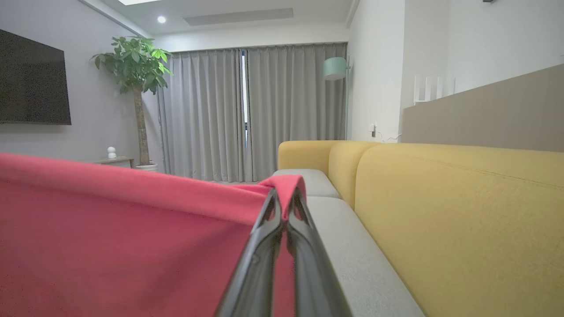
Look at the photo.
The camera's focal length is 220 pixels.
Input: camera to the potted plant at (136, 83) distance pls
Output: 8.9 feet
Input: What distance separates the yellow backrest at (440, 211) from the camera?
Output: 1.6 feet
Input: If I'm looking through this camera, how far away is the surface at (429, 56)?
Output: 4.3 feet
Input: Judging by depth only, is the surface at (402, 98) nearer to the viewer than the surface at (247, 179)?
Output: yep
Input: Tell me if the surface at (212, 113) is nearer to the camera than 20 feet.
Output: yep
